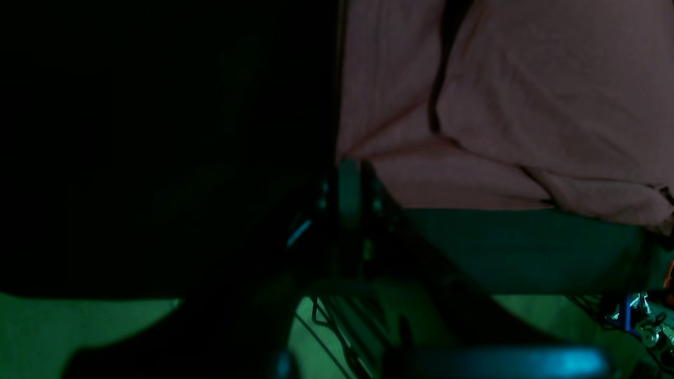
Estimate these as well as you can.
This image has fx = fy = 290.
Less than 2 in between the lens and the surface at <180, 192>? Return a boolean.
false
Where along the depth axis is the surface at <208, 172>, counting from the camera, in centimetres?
14.1 cm
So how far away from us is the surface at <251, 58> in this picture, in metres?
0.139 m
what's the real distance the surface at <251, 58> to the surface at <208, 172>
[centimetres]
6.0 cm
